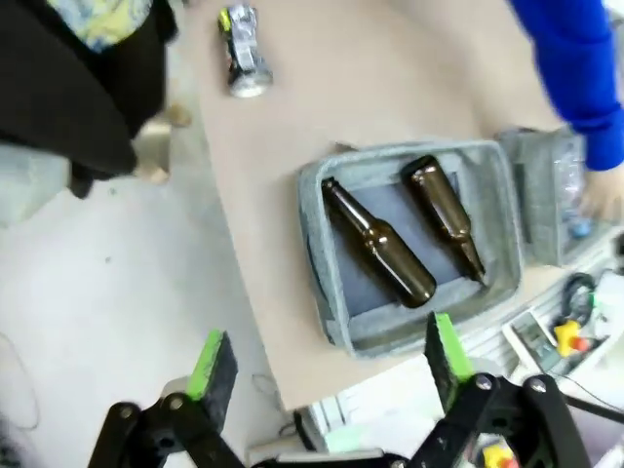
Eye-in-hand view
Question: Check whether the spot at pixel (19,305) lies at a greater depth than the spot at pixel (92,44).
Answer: yes

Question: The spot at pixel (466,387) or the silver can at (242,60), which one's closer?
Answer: the spot at pixel (466,387)

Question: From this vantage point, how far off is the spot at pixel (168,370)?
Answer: 118.6 cm

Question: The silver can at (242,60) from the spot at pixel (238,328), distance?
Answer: 106.4 cm

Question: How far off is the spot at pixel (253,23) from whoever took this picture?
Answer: 35.6 cm

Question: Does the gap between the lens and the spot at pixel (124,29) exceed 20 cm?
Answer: yes

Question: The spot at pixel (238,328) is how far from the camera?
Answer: 125.9 cm

